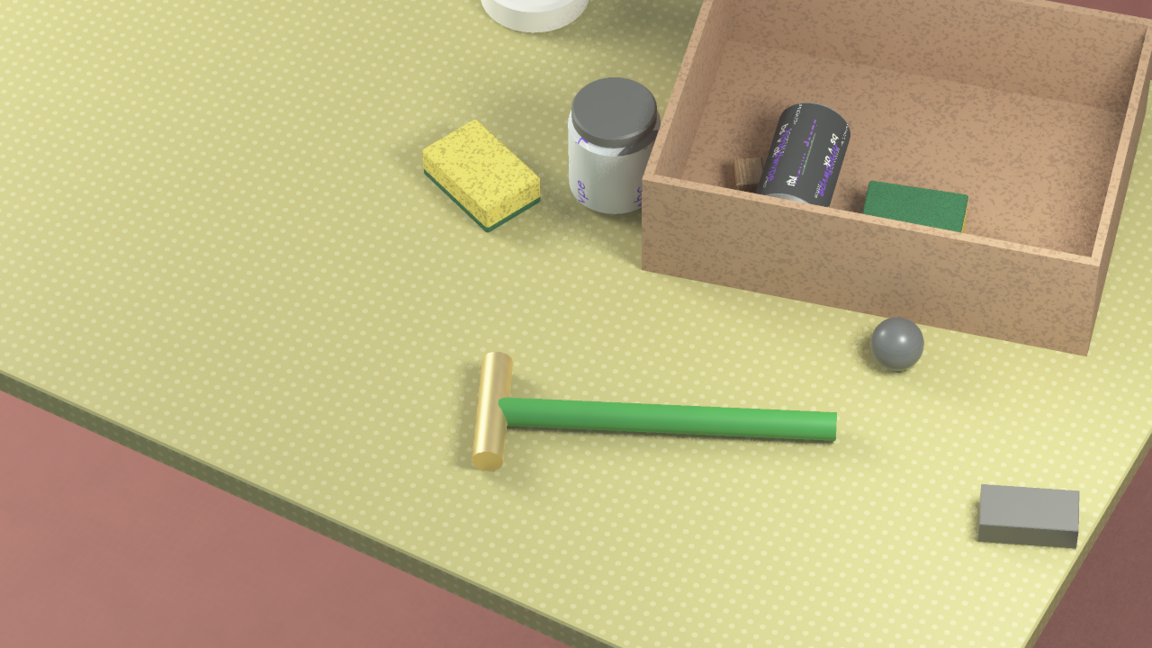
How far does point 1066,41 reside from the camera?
3652 mm

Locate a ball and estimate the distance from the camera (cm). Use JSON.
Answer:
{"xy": [896, 344], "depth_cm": 347.7}

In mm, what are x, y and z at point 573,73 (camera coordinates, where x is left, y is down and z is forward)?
(2, -232, 3745)

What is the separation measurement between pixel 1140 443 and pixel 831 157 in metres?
0.38

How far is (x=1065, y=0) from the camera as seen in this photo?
5076mm

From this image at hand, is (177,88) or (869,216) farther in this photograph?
(177,88)

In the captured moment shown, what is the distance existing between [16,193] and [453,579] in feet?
1.94

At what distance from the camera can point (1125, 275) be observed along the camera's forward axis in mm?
3579

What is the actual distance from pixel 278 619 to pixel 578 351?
1.04m

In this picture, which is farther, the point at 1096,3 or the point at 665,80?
the point at 1096,3

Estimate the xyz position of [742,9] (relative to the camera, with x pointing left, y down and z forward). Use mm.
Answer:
(-153, -290, 3730)

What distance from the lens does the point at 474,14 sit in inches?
149.40

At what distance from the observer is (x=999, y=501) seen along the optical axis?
3.39m

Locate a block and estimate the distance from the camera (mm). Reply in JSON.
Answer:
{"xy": [1029, 516], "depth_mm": 3377}

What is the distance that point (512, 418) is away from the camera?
3458 millimetres

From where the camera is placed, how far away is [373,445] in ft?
11.37

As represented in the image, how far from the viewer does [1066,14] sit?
11.897 feet

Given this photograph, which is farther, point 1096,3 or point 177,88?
point 1096,3

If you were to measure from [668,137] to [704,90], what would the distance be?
6.27 inches
